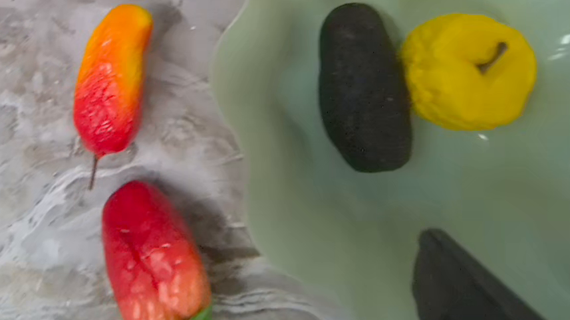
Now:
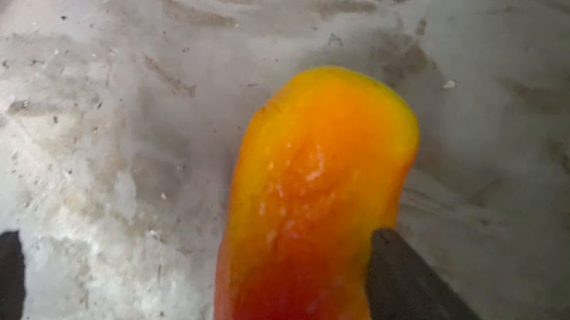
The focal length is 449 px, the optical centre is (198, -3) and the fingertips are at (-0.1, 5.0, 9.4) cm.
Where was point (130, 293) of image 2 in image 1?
[36, 131]
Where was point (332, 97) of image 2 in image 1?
[117, 12]
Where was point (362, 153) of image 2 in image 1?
[124, 29]
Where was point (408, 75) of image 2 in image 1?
[174, 23]
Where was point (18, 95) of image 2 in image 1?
out of view
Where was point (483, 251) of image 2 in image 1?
[210, 103]
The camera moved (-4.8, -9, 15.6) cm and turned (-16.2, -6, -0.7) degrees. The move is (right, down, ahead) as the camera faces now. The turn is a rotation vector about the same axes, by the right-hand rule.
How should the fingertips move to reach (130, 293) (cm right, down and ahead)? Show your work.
Same point in image 1: (36, 131)
Lens distortion: small
Without the rotation = (36, 131) rotated by (16.2, 6, 0.7) degrees = (92, -3)
Shift in y = -3 - 293 = -296 px
Pixels from centre = -3 - (-3) = 0 px
Depth = (focal length × move down - pixels from centre × move ahead) / shift = (449 × (-9) - 0 × 15.6) / (-296) = (-4041 - 0) / (-296) = -4041 / (-296) = 13.7 cm
Right of the camera ≈ -2.1 cm
Down from the camera ≈ 8.5 cm
Offset = (right, down, depth) - fingertips = (-2.1, 8.5, 13.7) - (-0.1, 5.0, 9.4) = (-2.0, 3.5, 4.3) cm
Between the fingers? no
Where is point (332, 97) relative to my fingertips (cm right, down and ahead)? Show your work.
Same point in image 1: (117, 12)
Lens distortion: small
Without the rotation = (117, 12) rotated by (16.2, 6, 0.7) degrees = (164, -118)
Shift in y = -118 - 97 = -215 px
Pixels from centre = -118 - (-3) = -115 px
Depth = (focal length × move down - pixels from centre × move ahead) / shift = (449 × (-9) - (-115) × 15.6) / (-215) = (-4041 - (-1794)) / (-215) = -2247 / (-215) = 10.5 cm
Right of the camera = (x - centre x) × depth / focal length = (332 - 198) × 10.5 / 449 = 3.1 cm
Down from the camera = (y - centre y) × depth / focal length = (97 - (-3)) × 10.5 / 449 = 2.3 cm
Offset = (right, down, depth) - fingertips = (3.1, 2.3, 10.5) - (-0.1, 5.0, 9.4) = (3.2, -2.7, 1.1) cm
Between the fingers? no
